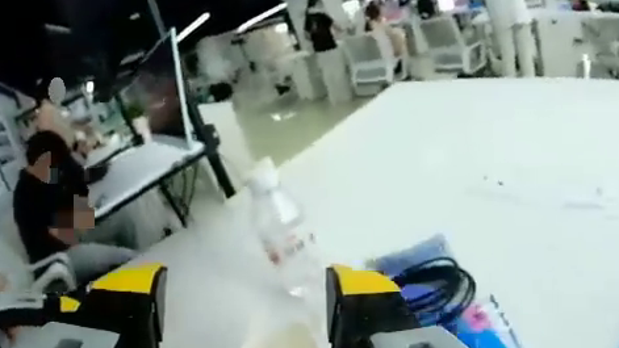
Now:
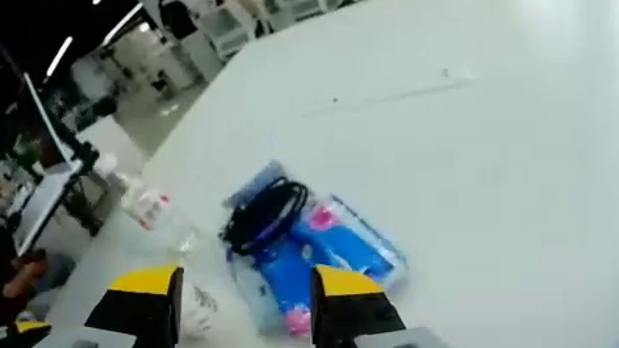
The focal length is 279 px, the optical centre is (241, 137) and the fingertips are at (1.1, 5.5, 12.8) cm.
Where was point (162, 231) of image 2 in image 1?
[289, 270]
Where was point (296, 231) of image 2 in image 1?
[454, 326]
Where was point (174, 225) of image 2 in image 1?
[305, 267]
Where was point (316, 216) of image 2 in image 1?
[471, 313]
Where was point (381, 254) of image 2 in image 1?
out of view
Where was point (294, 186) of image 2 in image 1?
[461, 274]
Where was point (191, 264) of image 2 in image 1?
[302, 317]
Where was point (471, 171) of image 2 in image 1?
out of view
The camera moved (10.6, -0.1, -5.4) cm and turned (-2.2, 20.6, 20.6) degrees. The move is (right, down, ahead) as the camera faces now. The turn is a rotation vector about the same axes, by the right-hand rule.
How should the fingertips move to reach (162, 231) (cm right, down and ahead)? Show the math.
Same point in image 1: (289, 270)
Lens distortion: too large to triangulate
Depth ≈ 35.1 cm
Right of the camera ≈ -10.7 cm
Down from the camera ≈ 12.8 cm
Offset = (right, down, depth) - fingertips = (-10.7, 12.8, 35.1) - (1.1, 5.5, 12.8) = (-11.8, 7.3, 22.3) cm
Is that point where the fingertips would close? no
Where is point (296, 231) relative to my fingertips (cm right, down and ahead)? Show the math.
Same point in image 1: (454, 326)
Lens distortion: too large to triangulate
Depth ≈ 26.1 cm
Right of the camera ≈ 5.4 cm
Down from the camera ≈ 9.4 cm
Offset = (right, down, depth) - fingertips = (5.4, 9.4, 26.1) - (1.1, 5.5, 12.8) = (4.3, 3.9, 13.3) cm
Is that point where the fingertips would close? no
